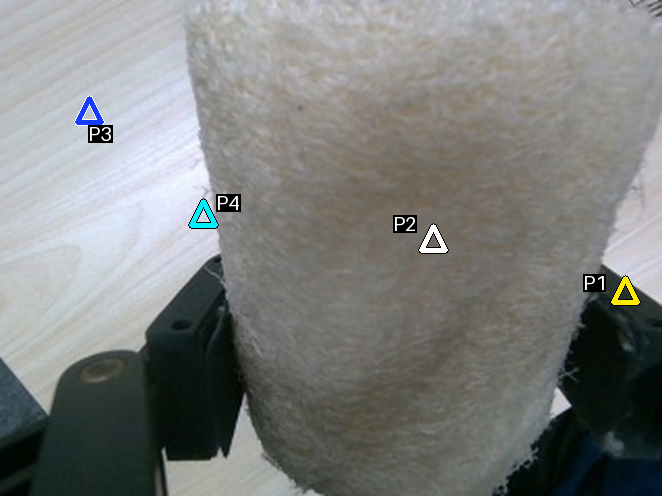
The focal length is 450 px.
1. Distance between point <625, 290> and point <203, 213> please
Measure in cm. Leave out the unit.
21.8
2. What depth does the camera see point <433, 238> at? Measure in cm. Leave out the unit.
5.1
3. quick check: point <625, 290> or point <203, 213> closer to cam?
point <625, 290>
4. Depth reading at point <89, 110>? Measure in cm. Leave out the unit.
24.2
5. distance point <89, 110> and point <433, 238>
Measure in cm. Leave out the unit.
24.6
